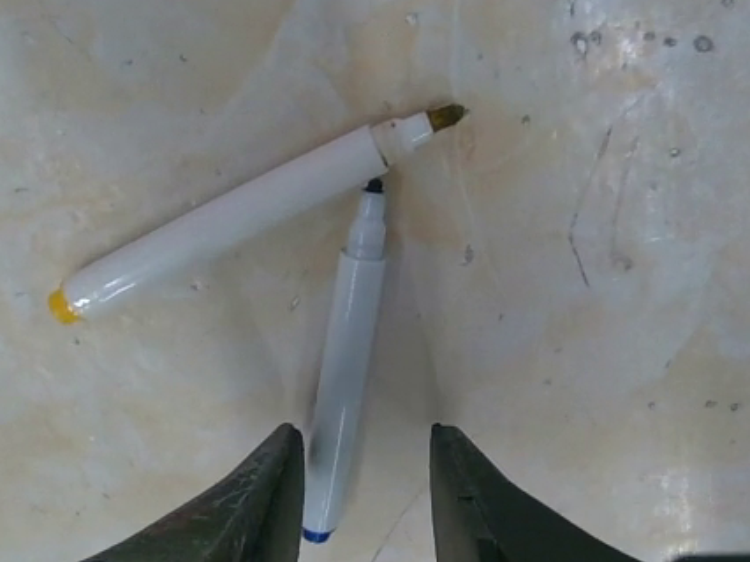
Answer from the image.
The longest measurement of the white pen @ (358, 155) is around 3.5 inches.
The camera is separated from the white pen @ (358, 155) by 4.9 inches.
